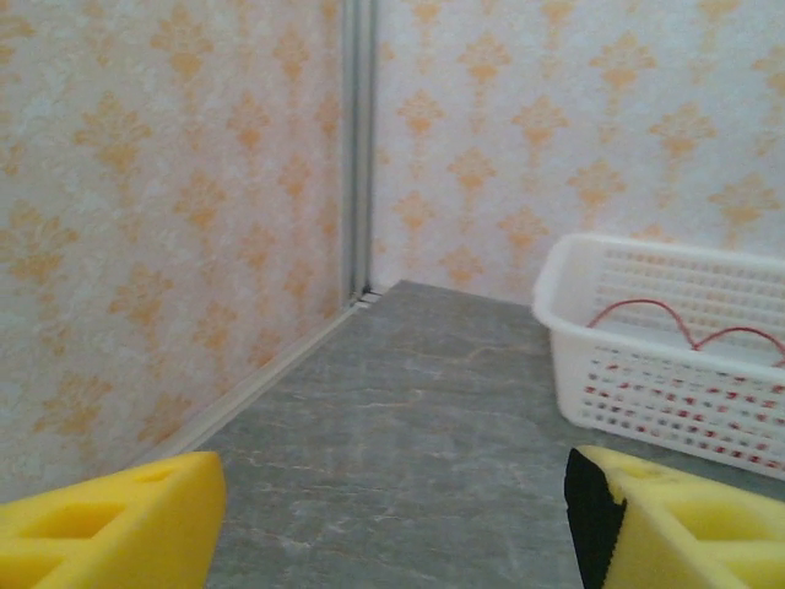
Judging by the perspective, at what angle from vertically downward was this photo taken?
66 deg
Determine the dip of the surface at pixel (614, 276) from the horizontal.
80 deg
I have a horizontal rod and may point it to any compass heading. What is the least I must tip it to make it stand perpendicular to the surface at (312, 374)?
90 deg
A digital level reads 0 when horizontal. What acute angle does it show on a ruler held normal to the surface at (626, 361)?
20 deg
